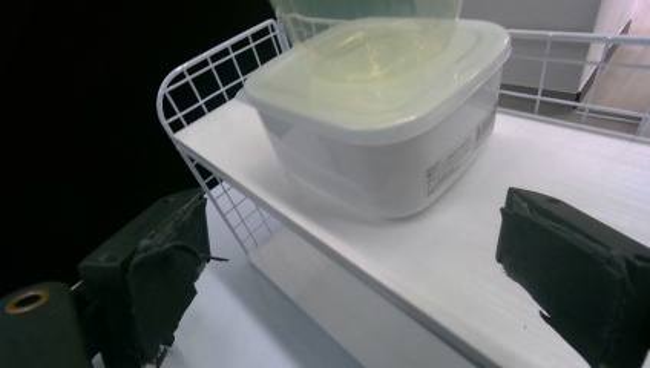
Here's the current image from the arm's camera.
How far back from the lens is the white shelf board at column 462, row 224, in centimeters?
16.3 cm

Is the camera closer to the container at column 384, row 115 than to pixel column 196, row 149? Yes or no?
yes

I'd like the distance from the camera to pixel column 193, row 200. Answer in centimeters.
9.0 cm

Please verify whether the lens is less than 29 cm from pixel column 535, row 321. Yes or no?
yes

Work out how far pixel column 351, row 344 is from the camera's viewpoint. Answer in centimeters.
31.7 cm

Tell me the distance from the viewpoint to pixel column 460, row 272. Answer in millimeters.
145 mm

